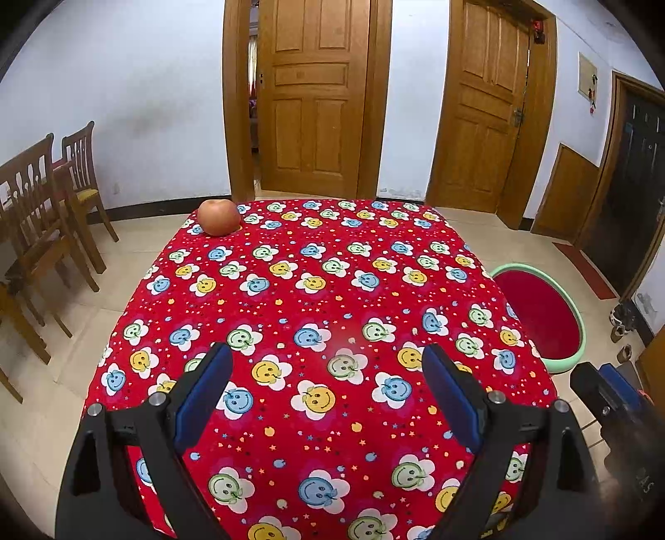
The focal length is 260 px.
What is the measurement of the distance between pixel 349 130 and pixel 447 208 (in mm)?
1036

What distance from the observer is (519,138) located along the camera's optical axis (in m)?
1.458

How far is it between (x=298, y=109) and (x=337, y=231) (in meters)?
1.543

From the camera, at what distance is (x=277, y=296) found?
12.29 inches

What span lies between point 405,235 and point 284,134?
161.1 centimetres

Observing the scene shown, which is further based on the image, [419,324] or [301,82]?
[301,82]

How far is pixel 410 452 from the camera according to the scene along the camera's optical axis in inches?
6.71

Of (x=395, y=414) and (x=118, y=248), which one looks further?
(x=118, y=248)

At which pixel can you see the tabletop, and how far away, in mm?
(333,291), 323 mm

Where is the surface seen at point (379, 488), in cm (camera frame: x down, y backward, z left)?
(16.8, -14.6, -3.9)

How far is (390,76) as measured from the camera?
3.647 ft

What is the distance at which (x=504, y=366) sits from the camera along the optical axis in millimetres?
232

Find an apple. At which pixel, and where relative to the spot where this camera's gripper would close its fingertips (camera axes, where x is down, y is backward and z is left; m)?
(219, 217), offset (-0.132, -0.266, 0.185)

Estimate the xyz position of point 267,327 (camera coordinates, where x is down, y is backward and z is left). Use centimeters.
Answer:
(5.8, -27.3, 6.9)

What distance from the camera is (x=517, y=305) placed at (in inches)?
17.92

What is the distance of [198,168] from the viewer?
4.776 feet

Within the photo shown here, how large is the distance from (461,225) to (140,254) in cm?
223.9

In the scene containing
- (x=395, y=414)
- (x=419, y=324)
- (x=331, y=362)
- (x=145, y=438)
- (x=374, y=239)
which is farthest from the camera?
(x=374, y=239)

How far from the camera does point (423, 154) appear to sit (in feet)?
4.708
